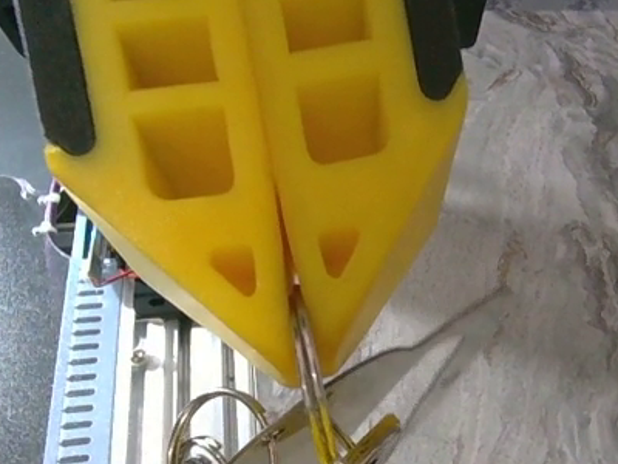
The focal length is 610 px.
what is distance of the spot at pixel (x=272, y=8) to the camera 7.4 centimetres
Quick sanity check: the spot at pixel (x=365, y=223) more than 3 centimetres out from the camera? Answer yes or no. Yes
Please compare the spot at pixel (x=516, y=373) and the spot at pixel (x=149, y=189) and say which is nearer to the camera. The spot at pixel (x=149, y=189)
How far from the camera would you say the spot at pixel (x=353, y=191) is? 7.2 centimetres
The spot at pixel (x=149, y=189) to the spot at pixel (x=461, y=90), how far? 3.9 centimetres
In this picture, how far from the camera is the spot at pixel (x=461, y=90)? 7.4 centimetres
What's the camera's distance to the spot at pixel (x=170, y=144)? 7.6 centimetres
